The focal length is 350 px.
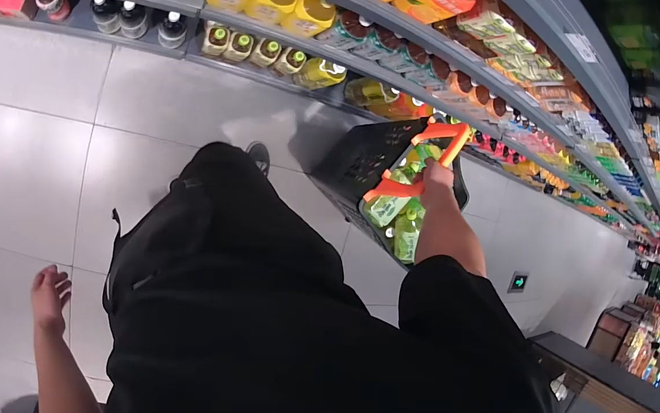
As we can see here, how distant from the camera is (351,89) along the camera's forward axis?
1384mm

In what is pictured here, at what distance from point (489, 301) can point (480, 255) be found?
0.131 metres

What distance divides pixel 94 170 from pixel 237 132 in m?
0.603

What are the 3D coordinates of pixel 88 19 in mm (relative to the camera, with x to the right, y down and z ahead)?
(-824, -663, 891)

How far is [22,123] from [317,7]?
121.9 centimetres

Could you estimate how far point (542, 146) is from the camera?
133.2 centimetres

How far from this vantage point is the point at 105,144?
3.713ft

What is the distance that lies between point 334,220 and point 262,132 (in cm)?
62.1

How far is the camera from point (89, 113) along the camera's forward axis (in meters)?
1.078

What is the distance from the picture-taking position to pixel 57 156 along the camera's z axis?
1.069 m

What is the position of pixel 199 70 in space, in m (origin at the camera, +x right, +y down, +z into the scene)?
(-0.484, -0.518, 1.198)

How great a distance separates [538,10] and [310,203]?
60.73 inches

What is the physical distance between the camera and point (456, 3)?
48.6cm

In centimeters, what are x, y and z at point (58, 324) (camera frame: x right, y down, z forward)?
(-45.4, 22.0, 45.1)

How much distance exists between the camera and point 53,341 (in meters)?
0.417

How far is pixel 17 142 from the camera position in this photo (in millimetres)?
986

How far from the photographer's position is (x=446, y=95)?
3.459 feet
